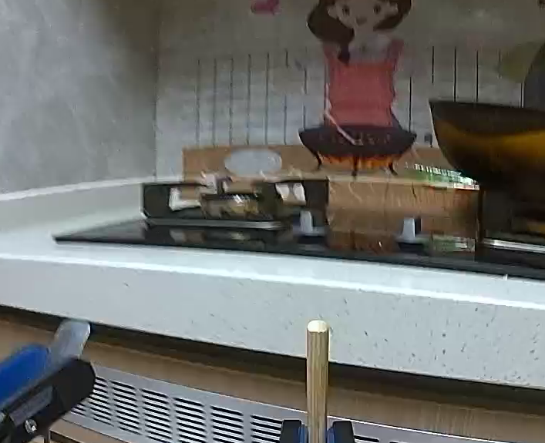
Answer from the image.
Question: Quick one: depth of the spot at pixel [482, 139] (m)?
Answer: 0.465

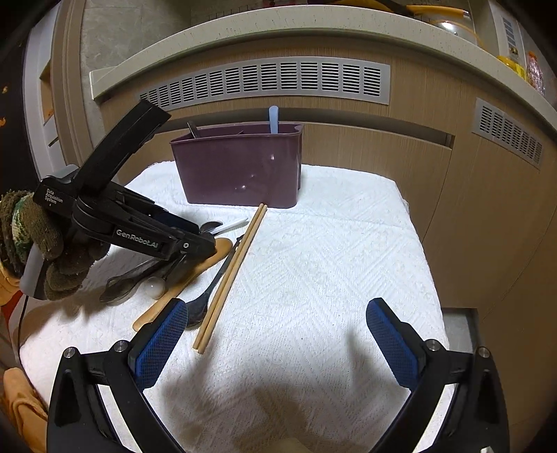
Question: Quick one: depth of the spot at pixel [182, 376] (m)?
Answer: 0.127

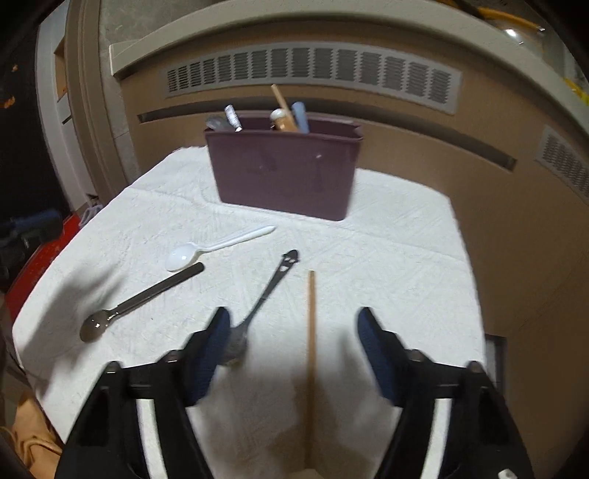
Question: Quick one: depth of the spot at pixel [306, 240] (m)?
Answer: 0.250

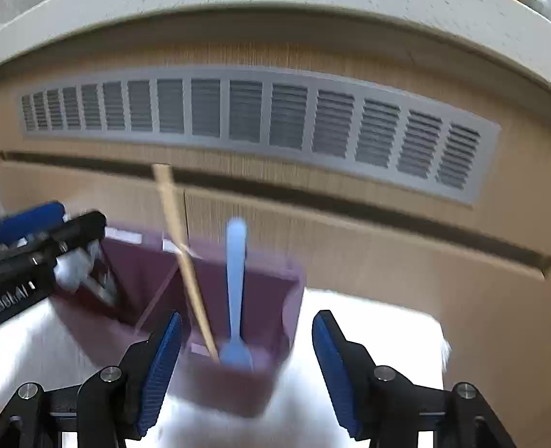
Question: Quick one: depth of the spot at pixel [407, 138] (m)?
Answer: 0.222

